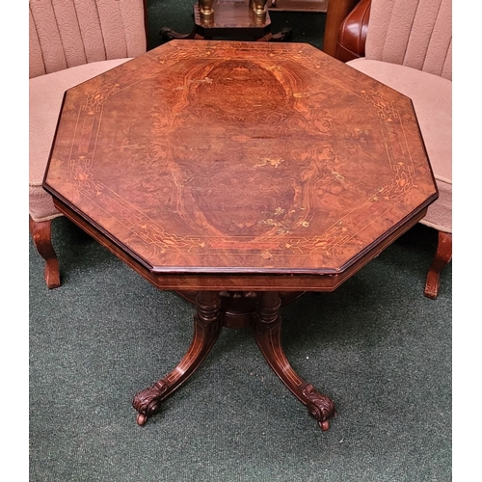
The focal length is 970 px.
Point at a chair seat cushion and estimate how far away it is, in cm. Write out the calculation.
Location: (430, 125)
Edges: (403, 66), (451, 231)
Size in the image = √((451 - 403)² + (231 - 66)²) = 172 px
Real size ≈ 45.3 cm
Distance = focal length × real size / size in the image = 970 × 45.3 / 172 = 255.5 cm
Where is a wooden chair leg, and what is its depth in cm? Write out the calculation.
Location: (45, 251)
Edges: (29, 216), (56, 287)
Size in the image = √((56 - 29)² + (287 - 216)²) = 76 px
Real size ≈ 19.9 cm
Distance = focal length × real size / size in the image = 970 × 19.9 / 76 = 254.0 cm
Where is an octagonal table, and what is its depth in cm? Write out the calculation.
Location: (240, 184)
Edges: (49, 164), (431, 201)
Size in the image = √((431 - 49)² + (201 - 164)²) = 384 px
Real size ≈ 84.2 cm
Distance = focal length × real size / size in the image = 970 × 84.2 / 384 = 212.7 cm
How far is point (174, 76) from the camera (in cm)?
236.4
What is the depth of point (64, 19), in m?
2.606
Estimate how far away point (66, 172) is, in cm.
208.5
